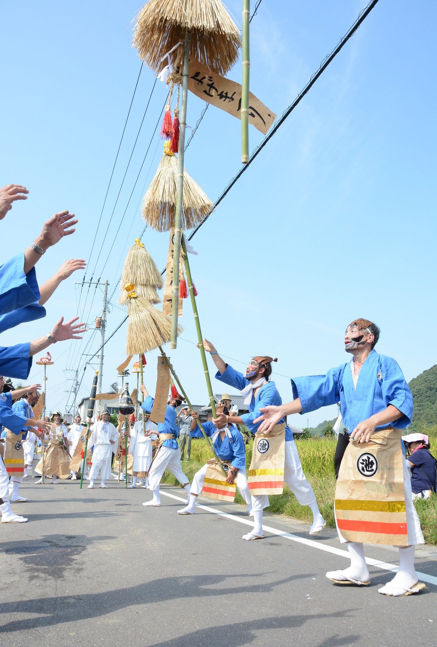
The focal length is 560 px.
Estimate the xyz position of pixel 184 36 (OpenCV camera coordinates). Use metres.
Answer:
(-0.25, -2.15, 4.19)

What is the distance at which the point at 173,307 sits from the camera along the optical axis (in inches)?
140

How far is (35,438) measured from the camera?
1700 cm

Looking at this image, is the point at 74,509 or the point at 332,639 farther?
the point at 74,509

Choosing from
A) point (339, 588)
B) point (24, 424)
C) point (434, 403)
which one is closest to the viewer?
point (339, 588)

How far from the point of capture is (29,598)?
3.65m

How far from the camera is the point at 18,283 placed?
3014 mm

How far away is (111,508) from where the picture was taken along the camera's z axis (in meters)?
9.07

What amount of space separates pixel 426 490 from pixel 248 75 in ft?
19.1

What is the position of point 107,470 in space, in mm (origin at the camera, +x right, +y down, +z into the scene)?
(-2898, 3853, 14688)

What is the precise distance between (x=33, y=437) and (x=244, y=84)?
1546 cm

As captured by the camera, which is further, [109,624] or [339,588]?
[339,588]

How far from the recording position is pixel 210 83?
13.6 ft

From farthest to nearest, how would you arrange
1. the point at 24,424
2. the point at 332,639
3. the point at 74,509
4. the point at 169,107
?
the point at 74,509, the point at 24,424, the point at 169,107, the point at 332,639

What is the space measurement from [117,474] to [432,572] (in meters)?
17.4

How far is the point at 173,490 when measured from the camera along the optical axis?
12.6 meters

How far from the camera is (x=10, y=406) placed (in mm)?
7828

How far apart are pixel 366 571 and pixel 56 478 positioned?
50.6 ft

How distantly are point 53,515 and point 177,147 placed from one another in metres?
5.97

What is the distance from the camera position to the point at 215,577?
423 cm

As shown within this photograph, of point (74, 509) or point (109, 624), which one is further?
point (74, 509)

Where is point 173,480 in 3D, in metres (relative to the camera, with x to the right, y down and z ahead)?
(-1.17, 4.09, 14.60)

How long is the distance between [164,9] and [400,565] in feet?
13.9
